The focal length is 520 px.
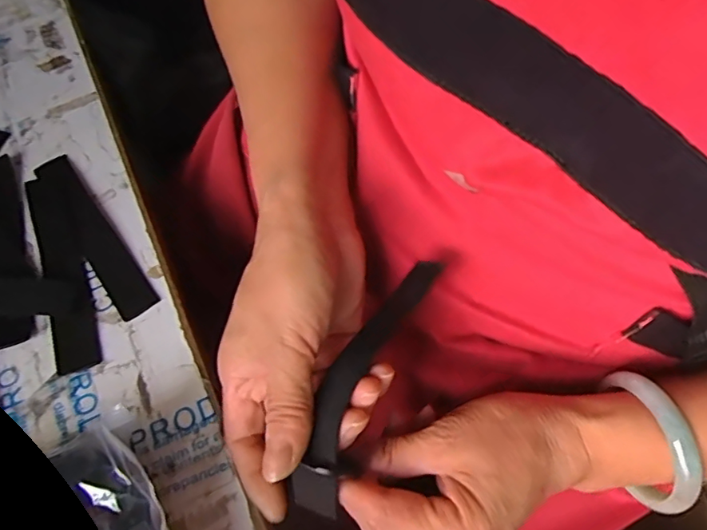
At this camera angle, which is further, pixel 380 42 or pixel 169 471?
pixel 169 471

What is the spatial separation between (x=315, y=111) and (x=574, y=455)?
0.714ft

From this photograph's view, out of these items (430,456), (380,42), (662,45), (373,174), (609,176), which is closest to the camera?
(662,45)

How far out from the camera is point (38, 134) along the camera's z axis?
15.08 inches

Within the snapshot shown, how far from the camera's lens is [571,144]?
207mm

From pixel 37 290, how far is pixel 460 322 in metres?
0.26

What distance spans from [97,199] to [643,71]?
327mm

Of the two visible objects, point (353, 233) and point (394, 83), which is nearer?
point (394, 83)

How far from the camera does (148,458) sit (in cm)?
27.9

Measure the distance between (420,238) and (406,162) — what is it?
4.3 cm

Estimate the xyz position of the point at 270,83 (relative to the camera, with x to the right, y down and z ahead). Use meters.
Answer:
(-0.044, -0.096, 0.276)

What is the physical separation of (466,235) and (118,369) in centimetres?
21.1

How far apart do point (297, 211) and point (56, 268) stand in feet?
0.59

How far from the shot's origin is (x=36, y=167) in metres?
0.37

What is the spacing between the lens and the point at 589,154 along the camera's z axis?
0.20 m

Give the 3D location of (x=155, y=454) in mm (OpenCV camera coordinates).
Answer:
(-106, 101, 280)

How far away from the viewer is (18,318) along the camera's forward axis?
0.31 m

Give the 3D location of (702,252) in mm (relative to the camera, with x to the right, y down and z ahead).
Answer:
(131, -5, 196)

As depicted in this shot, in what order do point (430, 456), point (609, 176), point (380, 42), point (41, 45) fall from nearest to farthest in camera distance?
point (609, 176), point (380, 42), point (430, 456), point (41, 45)

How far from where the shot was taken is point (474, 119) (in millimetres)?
226

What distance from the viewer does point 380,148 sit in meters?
0.28

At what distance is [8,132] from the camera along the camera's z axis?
0.38 m

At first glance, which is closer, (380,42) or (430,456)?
(380,42)
